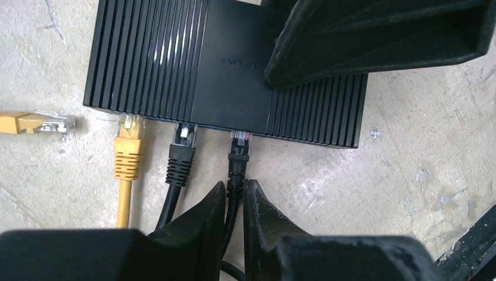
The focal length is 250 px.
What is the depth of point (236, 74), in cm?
12.5
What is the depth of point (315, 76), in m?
0.115
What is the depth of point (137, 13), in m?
0.118
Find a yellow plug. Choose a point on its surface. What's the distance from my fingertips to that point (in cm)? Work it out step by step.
Where the fingertips would meet: at (238, 184), depth ≈ 14.8 cm
Yellow plug: at (126, 143), depth ≈ 12.8 cm
Forward = object depth - fingertip depth = 12.8 - 14.8 = -2.0 cm
Right of the fingertips ≈ -5.6 cm
Down from the fingertips ≈ -2.4 cm
Straight-line distance = √(forward² + right² + down²) = √((-2.0)² + (-5.6)² + (-2.4)²) = 6.4 cm
